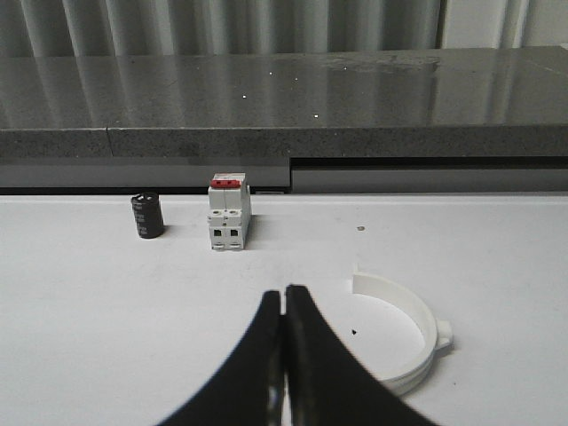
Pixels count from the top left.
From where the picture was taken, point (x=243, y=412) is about 63 mm away.
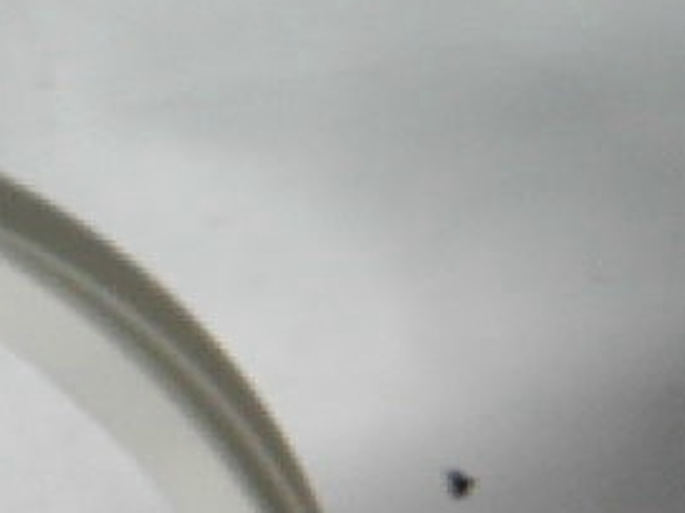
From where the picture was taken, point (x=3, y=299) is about 100 mm away.
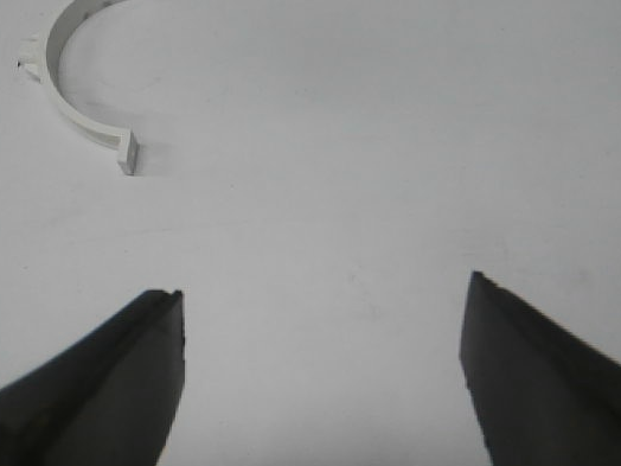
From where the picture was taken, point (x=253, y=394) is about 318 mm away.
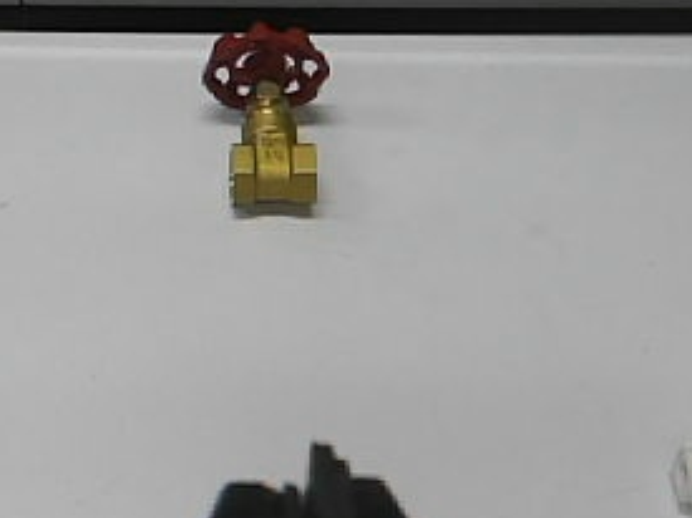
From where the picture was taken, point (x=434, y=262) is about 481 mm away.
